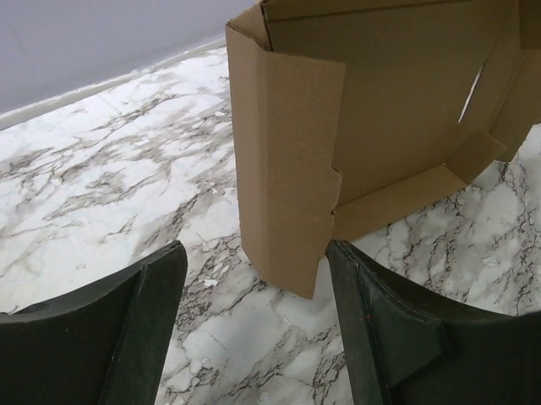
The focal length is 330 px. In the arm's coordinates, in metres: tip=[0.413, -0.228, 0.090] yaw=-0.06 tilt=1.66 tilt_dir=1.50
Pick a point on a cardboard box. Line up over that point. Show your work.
Cardboard box: pixel (374, 105)
Spot straight below the gripper: (266, 322)
Gap right in the picture ≈ 0.072 m
Gap up in the picture ≈ 0.093 m
Picture right, in the arm's axes = (cos(yaw), sin(yaw)) = (cos(-0.06), sin(-0.06)) = (0.998, -0.060)
Picture up, in the arm's axes = (-sin(yaw), cos(yaw)) = (0.060, 0.998)
Move = gap right × picture right + gap up × picture up = 0.072 × (0.998, -0.060) + 0.093 × (0.060, 0.998) = (0.077, 0.088) m
Goal = tip + move = (0.413, -0.228) + (0.077, 0.088) = (0.490, -0.140) m
Distance to move = √(0.077² + 0.088²) = 0.117 m
Lined up before the move (within 0.02 m)? 0.117 ≥ 0.02, so no
